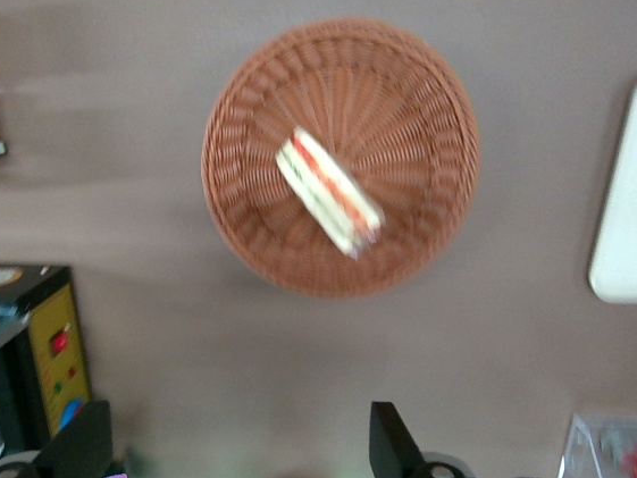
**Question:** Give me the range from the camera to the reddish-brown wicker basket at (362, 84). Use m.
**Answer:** 0.477

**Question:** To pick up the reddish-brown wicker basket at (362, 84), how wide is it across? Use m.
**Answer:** 0.290

